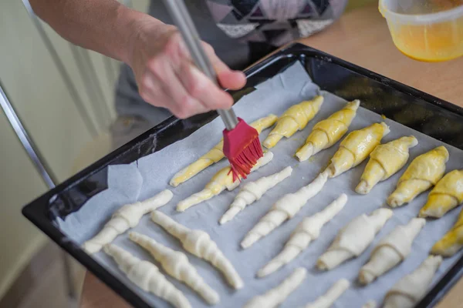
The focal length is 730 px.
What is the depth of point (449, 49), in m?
0.674
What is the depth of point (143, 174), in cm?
69.5
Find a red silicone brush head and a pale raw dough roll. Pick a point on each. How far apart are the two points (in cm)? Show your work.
Red silicone brush head: at (241, 148), depth ≈ 65.9 cm
Pale raw dough roll: at (216, 154), depth ≈ 71.5 cm
Difference across the image ≈ 2.4 cm
Depth difference = 71.5 − 65.9 = 5.6 cm
Straight-line distance = √(difference across the image² + depth difference²) = √(2.4² + 5.6²) = 6.1 cm
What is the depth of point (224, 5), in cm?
77.2
